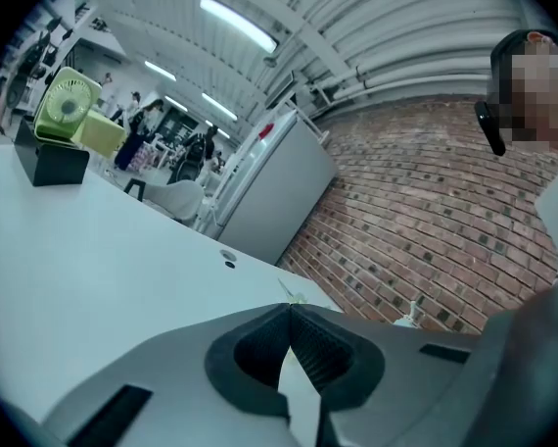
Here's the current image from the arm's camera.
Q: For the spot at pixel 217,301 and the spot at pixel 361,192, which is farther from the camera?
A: the spot at pixel 361,192
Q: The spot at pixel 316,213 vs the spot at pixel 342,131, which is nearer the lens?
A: the spot at pixel 316,213
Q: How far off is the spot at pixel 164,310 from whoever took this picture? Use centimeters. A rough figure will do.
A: 16 cm
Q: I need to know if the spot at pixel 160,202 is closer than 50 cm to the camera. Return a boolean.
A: false
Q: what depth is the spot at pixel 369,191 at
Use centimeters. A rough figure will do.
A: 85 cm
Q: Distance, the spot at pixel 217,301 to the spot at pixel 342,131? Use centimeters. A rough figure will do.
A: 183 cm
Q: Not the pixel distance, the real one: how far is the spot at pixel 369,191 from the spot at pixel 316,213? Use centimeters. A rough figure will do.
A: 43 cm
